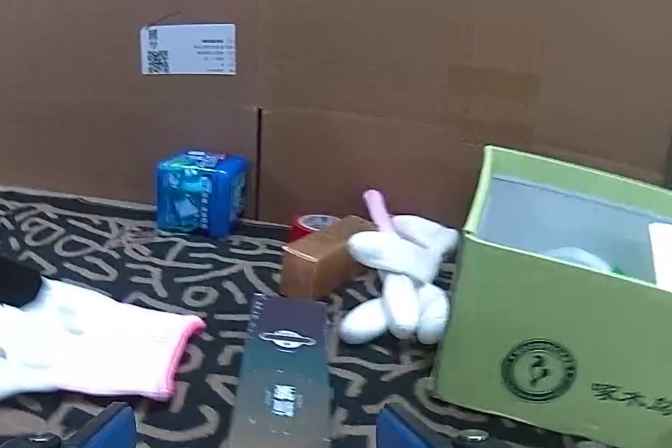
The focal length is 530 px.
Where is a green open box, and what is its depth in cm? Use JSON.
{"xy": [641, 327], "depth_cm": 17.8}
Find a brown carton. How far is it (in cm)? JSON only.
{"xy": [324, 258], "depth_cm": 30.9}
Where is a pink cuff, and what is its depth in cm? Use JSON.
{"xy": [174, 352], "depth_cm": 25.8}
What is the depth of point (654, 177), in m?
0.344
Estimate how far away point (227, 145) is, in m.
0.425
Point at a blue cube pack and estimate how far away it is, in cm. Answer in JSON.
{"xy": [201, 193], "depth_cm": 39.0}
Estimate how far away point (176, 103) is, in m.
0.418
